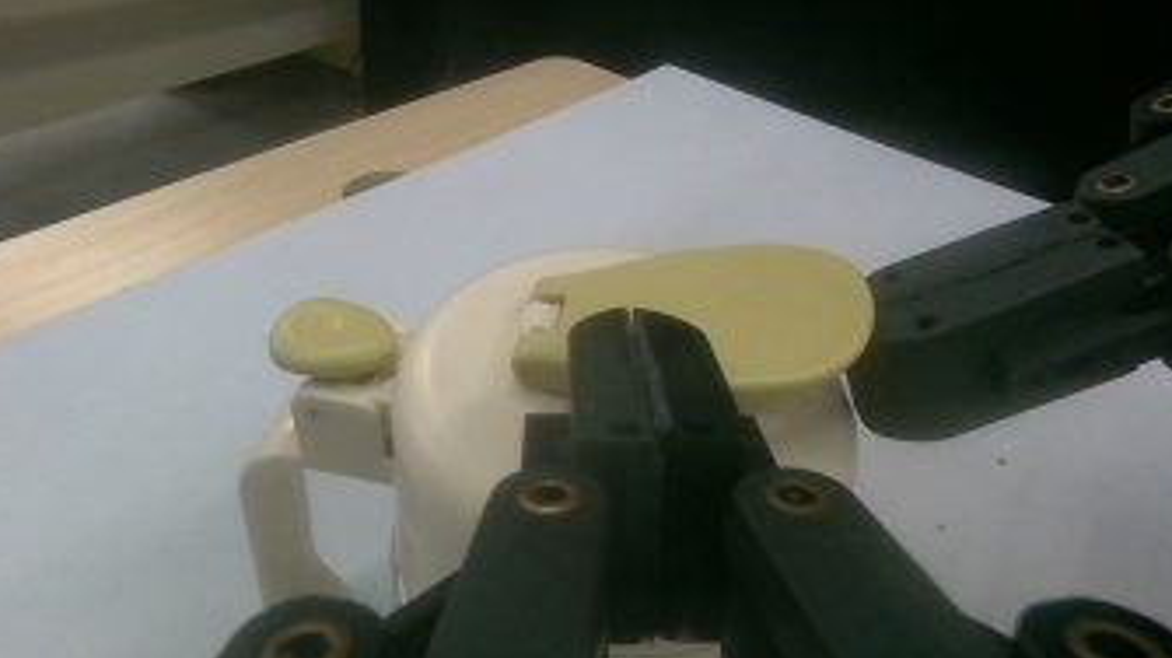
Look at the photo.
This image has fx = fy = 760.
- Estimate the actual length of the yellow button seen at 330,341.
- 2.1 centimetres
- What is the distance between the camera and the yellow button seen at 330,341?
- 13.2 centimetres
